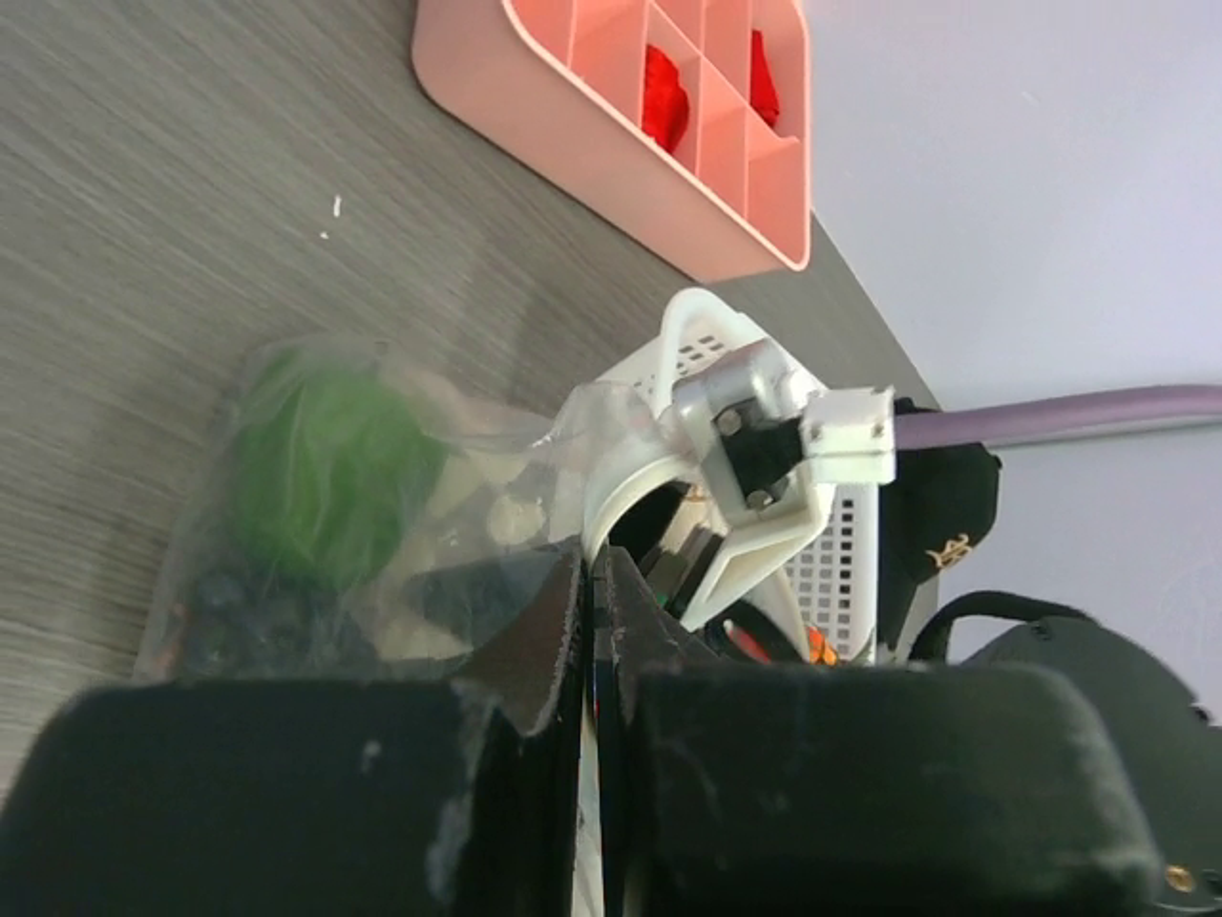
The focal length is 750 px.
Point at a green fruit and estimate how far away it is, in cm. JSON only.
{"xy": [337, 459], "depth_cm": 32.1}
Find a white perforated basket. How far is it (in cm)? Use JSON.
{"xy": [829, 577], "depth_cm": 53.4}
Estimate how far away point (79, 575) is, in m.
0.26
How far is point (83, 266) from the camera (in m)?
0.27
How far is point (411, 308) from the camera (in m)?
0.38
